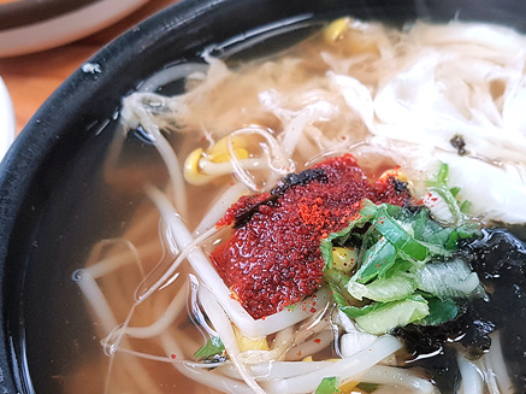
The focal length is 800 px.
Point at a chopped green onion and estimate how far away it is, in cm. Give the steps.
Position in the image: (389, 315)
Edges: (352, 318), (429, 307)
Size in the image = sqrt((429 - 352)^2 + (318 - 307)^2) = 78 px
Actual size ≈ 1.7 cm
Distance from the camera = focal length * actual size / size in the image = 800 * 1.7 / 78 = 17.4 cm
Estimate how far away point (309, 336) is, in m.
0.183
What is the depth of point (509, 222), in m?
0.195
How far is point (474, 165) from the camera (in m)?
0.201
